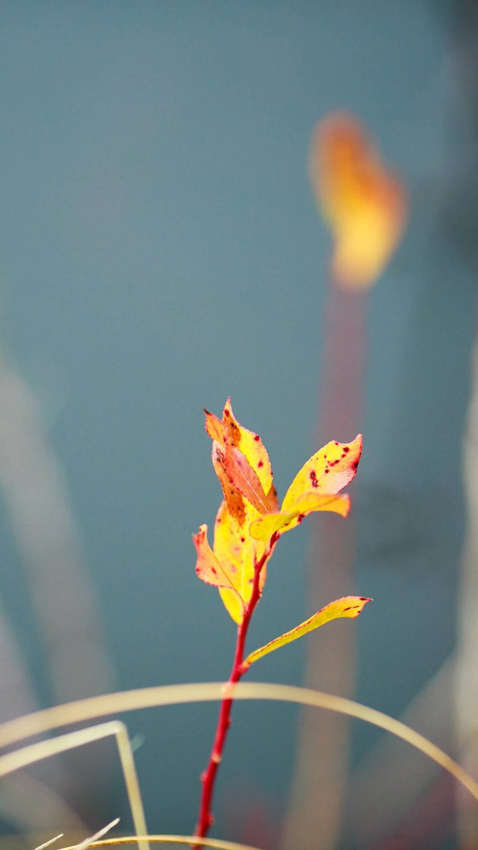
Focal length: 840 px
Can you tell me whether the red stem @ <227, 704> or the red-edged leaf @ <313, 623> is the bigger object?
the red stem
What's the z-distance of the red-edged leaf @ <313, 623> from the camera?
21.4 cm
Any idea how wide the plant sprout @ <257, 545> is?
5.0 cm
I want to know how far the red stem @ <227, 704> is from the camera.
21.6 cm
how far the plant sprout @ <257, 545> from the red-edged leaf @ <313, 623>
2.7 cm
